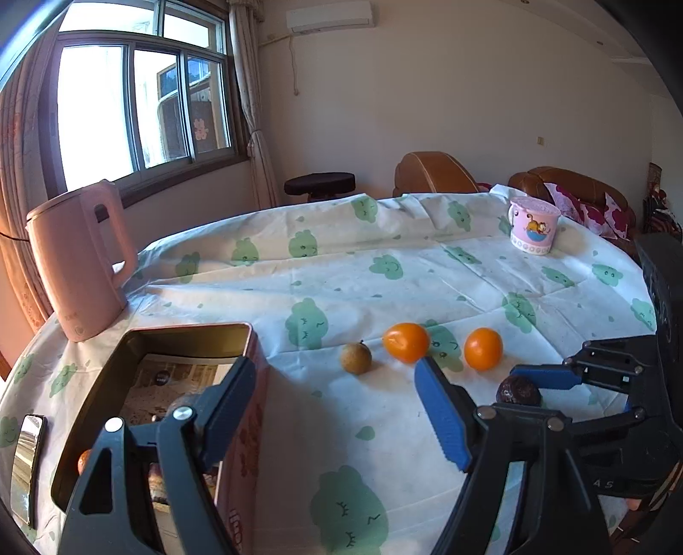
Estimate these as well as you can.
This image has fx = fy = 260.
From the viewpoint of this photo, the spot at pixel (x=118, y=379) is 177 mm away.
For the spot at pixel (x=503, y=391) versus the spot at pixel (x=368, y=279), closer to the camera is the spot at pixel (x=503, y=391).
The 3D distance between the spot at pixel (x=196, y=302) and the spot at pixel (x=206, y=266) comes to 78 mm.
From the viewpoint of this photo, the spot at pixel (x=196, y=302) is 312 mm away.
